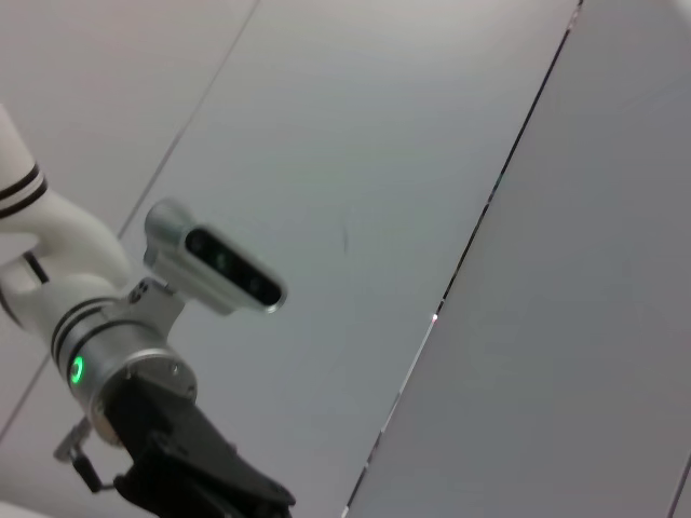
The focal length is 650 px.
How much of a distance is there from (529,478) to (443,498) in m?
0.127

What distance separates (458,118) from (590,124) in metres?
0.183

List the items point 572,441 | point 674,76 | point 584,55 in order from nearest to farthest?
point 572,441 < point 674,76 < point 584,55

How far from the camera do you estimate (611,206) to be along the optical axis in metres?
0.812

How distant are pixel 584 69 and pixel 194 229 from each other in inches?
32.84

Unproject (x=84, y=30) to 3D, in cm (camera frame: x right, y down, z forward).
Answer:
(-30.9, -26.5, 76.0)

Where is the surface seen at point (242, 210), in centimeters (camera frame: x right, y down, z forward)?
(-14.3, -6.4, 84.7)

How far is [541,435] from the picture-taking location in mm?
746

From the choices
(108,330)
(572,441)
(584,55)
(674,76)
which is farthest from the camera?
(584,55)

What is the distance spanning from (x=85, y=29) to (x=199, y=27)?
13.1 centimetres

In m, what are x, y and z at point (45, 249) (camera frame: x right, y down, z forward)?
(-0.162, -0.006, 0.348)

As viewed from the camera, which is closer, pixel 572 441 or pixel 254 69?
pixel 572 441

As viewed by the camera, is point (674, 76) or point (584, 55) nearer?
point (674, 76)

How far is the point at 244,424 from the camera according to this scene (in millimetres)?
869

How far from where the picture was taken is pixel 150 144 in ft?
2.615

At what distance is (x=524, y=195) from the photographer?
0.944 metres

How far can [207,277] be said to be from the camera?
0.300 m

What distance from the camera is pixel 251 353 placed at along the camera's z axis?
0.865 metres

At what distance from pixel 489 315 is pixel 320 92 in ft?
1.249

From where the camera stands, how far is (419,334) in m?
0.965

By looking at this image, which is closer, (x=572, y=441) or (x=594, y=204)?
(x=572, y=441)

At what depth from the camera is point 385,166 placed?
36.52 inches

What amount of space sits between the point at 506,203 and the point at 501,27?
0.270m
